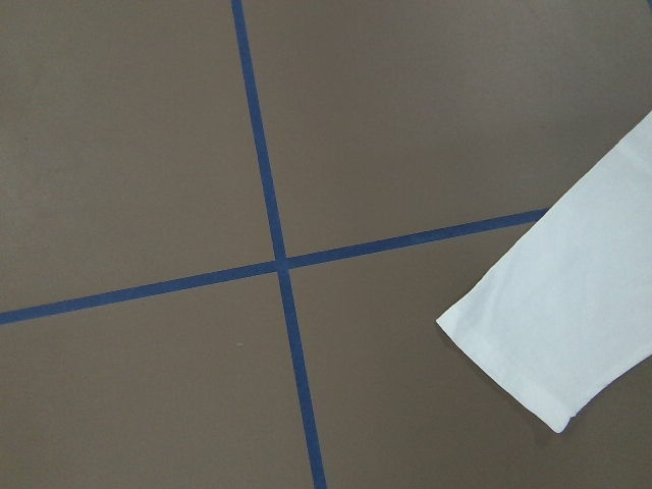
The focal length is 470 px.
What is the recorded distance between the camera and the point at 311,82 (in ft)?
1.453

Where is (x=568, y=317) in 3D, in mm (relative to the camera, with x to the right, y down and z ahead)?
(205, 59, 401)

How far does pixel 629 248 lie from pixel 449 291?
163mm

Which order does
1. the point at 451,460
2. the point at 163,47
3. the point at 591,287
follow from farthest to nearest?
1. the point at 163,47
2. the point at 591,287
3. the point at 451,460

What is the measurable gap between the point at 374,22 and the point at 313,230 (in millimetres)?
212

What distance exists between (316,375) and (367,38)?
12.39 inches

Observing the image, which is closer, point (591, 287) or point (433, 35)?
point (591, 287)

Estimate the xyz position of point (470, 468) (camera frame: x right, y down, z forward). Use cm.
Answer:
(11.5, 17.7, 38.0)

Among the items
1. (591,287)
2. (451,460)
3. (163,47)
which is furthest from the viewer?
(163,47)

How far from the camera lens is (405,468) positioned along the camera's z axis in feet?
1.246

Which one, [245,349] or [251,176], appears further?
[251,176]

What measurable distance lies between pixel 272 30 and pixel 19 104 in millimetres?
245

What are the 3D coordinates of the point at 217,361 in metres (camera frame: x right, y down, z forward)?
(-0.091, 0.095, 0.395)

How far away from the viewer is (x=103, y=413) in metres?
0.387

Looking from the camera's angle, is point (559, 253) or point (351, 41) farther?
point (351, 41)

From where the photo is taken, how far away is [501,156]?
0.430 m

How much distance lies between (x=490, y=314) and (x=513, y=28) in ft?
0.904

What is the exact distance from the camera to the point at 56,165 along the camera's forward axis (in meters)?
0.427

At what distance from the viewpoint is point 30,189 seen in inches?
16.64

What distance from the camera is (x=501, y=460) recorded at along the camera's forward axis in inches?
15.00

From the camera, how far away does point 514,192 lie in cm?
42.4

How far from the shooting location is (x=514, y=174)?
42.7 cm

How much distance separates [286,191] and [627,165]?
12.11 inches
